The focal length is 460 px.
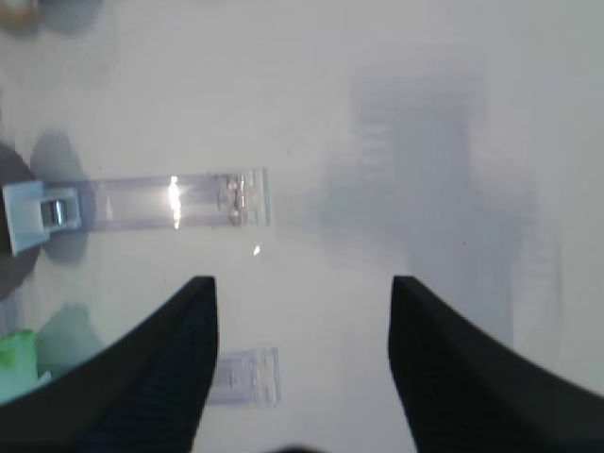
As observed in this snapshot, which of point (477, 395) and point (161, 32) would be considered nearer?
point (477, 395)

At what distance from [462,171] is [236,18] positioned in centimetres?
17.3

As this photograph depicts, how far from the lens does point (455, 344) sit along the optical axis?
83mm

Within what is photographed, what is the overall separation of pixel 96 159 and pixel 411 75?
205 millimetres

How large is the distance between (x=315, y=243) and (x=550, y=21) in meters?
0.20

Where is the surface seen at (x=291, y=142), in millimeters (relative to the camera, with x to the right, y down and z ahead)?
(-9, -45, 296)

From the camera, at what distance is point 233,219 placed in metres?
0.30

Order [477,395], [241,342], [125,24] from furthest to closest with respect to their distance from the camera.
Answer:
[241,342] > [125,24] > [477,395]

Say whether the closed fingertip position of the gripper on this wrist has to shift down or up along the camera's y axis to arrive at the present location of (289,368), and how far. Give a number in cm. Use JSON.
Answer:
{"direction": "down", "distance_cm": 8.1}

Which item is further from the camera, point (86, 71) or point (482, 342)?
point (86, 71)

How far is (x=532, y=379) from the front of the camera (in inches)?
2.82

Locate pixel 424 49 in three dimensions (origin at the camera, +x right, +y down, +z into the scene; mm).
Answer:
(75, -102, 291)

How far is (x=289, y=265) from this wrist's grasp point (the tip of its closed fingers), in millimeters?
184

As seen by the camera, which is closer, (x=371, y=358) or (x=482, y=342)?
(x=482, y=342)

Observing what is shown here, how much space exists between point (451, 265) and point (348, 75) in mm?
142

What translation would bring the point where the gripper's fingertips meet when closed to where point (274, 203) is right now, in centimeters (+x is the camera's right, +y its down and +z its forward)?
(-2.0, -3.1, 17.8)

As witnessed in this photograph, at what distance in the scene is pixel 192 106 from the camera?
29.1cm

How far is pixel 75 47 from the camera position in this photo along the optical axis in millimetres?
284

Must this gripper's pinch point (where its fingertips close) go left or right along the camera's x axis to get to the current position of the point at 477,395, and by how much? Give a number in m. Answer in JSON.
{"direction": "right", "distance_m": 0.026}

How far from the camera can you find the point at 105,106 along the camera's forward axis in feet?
0.95

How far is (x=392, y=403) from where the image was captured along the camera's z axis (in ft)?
1.05

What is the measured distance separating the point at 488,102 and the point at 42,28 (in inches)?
11.00

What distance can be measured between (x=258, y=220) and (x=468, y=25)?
181mm

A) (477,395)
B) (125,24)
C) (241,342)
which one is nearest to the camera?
(477,395)

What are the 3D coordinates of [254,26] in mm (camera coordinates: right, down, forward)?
(-31, -115, 286)

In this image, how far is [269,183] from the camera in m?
0.30

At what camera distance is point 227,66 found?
0.947 feet
